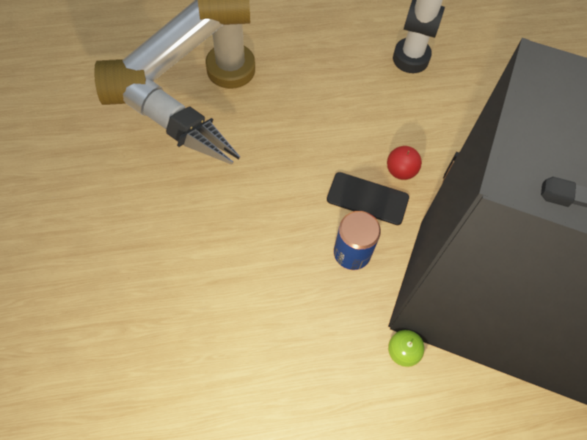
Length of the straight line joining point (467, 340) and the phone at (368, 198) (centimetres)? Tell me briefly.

A straight line from point (467, 340) to the phone at (368, 198) would be 34.6 cm long.

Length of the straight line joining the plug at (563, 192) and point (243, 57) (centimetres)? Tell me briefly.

A straight line from the plug at (563, 192) to point (243, 57) would be 83.0 cm long.

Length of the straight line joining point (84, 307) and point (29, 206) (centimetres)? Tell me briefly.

A straight line from point (84, 307) to point (29, 206) would be 24.8 cm long.

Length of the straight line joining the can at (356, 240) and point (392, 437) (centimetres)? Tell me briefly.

A straight line from the can at (356, 240) to point (392, 437) would be 33.5 cm long.

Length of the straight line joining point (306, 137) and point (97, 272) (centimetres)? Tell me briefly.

A straight line from point (306, 137) to point (97, 272) would be 50.3 cm long.

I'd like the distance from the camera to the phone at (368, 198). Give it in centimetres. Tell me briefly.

The phone at (368, 198) has a depth from the camera of 112.3 cm.

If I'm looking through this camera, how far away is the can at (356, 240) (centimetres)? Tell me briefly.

Looking through the camera, the can at (356, 240) is about 96.9 cm away.

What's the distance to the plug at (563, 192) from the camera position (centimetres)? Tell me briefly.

The depth of the plug at (563, 192) is 55.3 cm.

